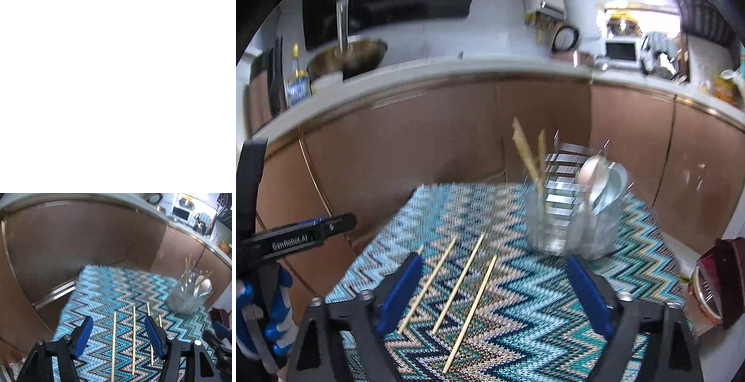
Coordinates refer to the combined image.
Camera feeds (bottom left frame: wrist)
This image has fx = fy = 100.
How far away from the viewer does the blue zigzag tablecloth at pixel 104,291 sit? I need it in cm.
31.8
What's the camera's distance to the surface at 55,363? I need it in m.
0.138
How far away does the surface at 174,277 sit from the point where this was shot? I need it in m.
0.982
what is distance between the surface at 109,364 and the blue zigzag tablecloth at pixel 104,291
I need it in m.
0.213
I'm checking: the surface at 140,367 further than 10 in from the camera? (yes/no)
no
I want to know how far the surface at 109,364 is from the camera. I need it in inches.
6.5
